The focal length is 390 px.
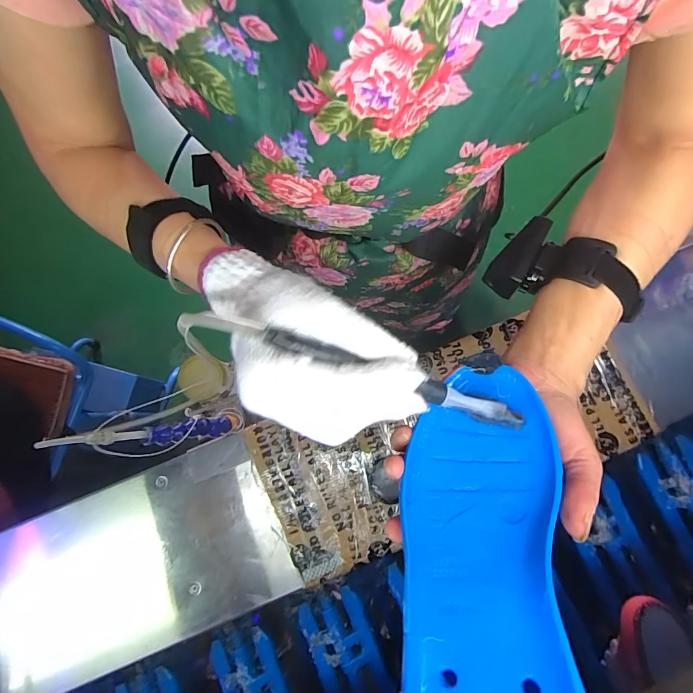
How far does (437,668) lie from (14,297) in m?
1.507

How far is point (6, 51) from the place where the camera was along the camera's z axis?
234 millimetres

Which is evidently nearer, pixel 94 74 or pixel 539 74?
pixel 539 74

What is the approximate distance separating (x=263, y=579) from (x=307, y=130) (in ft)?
1.894

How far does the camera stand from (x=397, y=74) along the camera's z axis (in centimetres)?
15.1

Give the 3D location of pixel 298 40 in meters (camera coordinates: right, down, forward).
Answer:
(-0.018, -0.111, 0.142)

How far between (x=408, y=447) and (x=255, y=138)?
199 mm

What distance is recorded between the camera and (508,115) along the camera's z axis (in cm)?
19.0

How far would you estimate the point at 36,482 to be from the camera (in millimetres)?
809

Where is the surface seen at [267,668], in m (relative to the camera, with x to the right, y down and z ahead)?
(-0.114, 0.462, 0.560)

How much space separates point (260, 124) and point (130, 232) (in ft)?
0.535

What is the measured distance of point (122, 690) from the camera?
56.1 centimetres

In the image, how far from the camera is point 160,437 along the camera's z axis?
473 millimetres

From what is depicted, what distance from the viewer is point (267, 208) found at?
26.9 centimetres

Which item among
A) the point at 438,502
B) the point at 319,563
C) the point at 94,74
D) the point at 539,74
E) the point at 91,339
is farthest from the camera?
the point at 91,339

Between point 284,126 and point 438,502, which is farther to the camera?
point 438,502

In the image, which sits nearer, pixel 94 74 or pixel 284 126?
pixel 284 126

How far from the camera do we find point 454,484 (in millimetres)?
242

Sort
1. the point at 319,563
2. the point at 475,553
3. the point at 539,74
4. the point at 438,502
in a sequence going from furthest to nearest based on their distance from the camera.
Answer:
1. the point at 319,563
2. the point at 438,502
3. the point at 475,553
4. the point at 539,74

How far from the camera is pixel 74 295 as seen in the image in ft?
4.590

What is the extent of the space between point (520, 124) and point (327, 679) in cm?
69.5

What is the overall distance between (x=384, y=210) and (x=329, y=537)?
0.477 metres

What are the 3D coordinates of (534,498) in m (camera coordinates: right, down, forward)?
(0.106, 0.086, 0.221)
